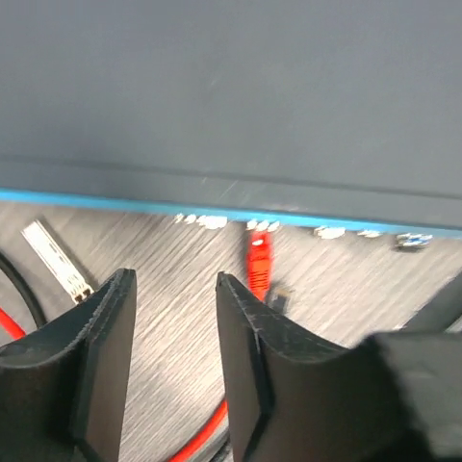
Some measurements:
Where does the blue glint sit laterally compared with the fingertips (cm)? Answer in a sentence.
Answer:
The left-right offset of the blue glint with respect to the end effector is 7.7 centimetres left.
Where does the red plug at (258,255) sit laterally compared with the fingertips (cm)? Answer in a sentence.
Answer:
The left-right offset of the red plug at (258,255) with respect to the end effector is 4.6 centimetres right.
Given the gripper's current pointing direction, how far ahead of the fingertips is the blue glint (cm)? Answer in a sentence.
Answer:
Along the gripper's pointing direction, the blue glint lies ahead of the fingertips by 5.3 centimetres.
